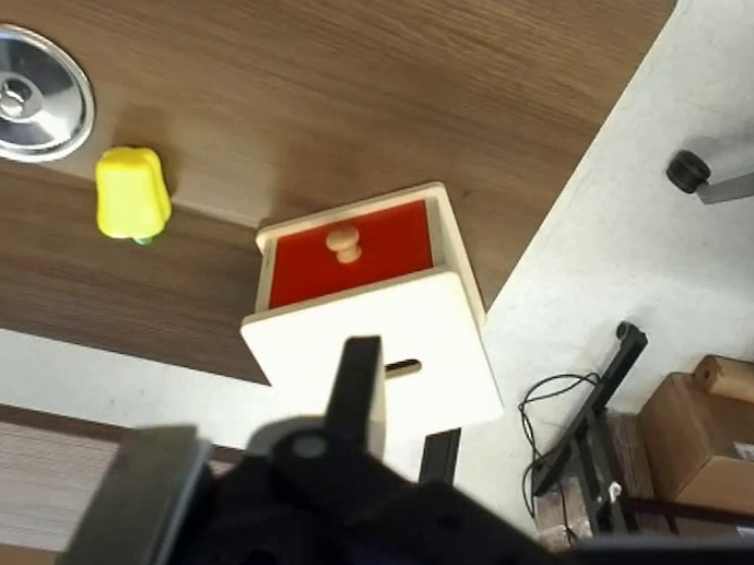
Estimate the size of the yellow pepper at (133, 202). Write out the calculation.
Physical size ≈ 6.3 cm
Edges: (131, 148), (135, 242)
Apparent size = √((135 - 131)² + (242 - 148)²) = 94 px
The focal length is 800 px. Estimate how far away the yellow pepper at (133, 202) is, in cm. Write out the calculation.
Distance = focal length · physical size / apparent size = 800 · 6.3 / 94 = 53.6 cm
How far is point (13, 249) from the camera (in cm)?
59.5
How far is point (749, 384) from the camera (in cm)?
193.1
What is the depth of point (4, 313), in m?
0.628
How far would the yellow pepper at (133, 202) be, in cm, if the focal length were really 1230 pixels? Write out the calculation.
Distance = focal length · physical size / apparent size = 1230 · 6.3 / 94 = 82.4 cm
